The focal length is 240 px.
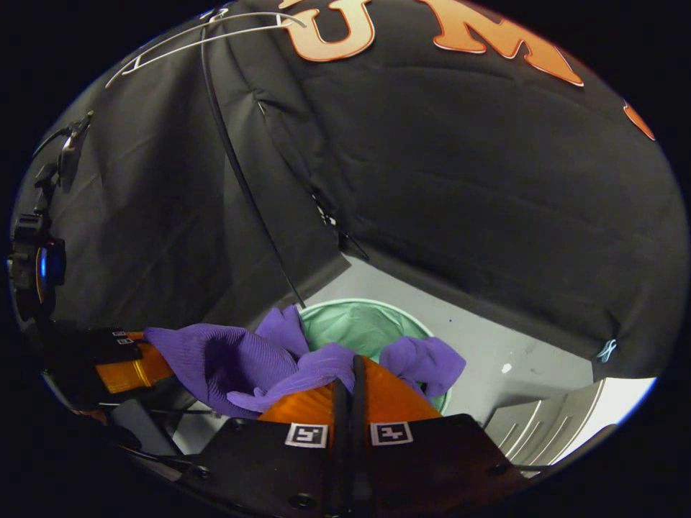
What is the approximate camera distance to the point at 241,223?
75.6 cm

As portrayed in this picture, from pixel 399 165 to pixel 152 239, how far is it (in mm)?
829

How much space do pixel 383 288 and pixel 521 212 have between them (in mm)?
597

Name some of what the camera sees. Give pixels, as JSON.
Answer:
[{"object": "green laundry hamper", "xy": [365, 327]}, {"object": "white hanger", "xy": [206, 36]}]

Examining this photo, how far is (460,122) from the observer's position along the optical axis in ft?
1.244

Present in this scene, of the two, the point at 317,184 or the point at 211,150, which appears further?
the point at 317,184

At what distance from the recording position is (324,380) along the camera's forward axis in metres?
0.107

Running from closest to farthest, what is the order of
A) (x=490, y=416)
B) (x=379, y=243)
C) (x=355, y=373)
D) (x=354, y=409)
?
(x=354, y=409)
(x=355, y=373)
(x=490, y=416)
(x=379, y=243)

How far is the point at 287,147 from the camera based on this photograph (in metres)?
0.791

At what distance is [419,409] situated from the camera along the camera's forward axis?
0.081 metres

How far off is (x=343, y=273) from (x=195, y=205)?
0.671 meters

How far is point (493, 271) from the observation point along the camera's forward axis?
593 mm

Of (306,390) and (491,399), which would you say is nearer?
(306,390)

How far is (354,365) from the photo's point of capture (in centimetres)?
12.6

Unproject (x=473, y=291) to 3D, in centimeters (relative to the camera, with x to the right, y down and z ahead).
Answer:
(44.1, 12.2, 69.7)

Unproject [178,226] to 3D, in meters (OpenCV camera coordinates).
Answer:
(-0.563, -0.129, 0.622)

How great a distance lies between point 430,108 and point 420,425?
591 mm

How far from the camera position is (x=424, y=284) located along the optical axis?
0.821m
